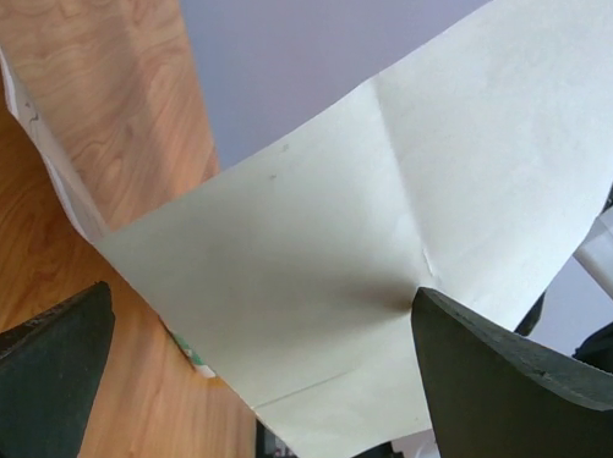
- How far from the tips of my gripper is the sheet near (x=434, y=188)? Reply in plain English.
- Distance from the claw tips to the sheet near (x=434, y=188) is estimated at 56 millimeters.
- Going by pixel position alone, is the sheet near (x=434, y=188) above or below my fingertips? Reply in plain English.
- The sheet near (x=434, y=188) appears above the fingertips in the camera image.
